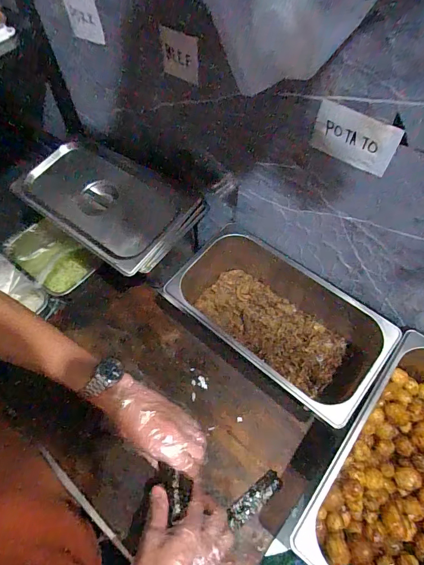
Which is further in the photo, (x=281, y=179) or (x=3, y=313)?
(x=281, y=179)

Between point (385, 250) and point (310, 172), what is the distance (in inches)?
5.26

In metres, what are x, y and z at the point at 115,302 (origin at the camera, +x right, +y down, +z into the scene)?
(-0.181, 0.038, 0.657)

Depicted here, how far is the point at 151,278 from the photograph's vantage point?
67.0 cm

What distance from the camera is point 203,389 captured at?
0.569 m

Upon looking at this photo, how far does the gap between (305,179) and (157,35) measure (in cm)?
26.0

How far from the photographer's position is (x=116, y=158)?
2.103ft

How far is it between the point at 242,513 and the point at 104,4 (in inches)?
27.68

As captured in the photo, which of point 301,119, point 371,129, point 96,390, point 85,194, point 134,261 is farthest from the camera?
point 85,194

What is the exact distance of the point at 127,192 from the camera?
0.635 metres

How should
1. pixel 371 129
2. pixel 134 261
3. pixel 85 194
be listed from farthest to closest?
pixel 85 194, pixel 134 261, pixel 371 129

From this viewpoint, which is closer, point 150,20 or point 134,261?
point 150,20

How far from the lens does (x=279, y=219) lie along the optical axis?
1.737 ft

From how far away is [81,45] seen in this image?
21.80 inches

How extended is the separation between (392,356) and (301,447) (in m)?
0.190

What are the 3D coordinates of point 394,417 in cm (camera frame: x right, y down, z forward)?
(26.1, 19.3, 49.8)

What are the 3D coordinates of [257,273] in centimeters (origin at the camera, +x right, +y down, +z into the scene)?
(8.6, -1.8, 65.9)

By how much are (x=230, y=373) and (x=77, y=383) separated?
24.6cm

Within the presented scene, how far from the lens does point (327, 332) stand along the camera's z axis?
0.600 metres

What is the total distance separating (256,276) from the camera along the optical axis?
65.9 cm

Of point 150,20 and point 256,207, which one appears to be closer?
point 150,20

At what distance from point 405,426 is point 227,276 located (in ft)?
1.203

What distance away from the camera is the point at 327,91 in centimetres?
34.2
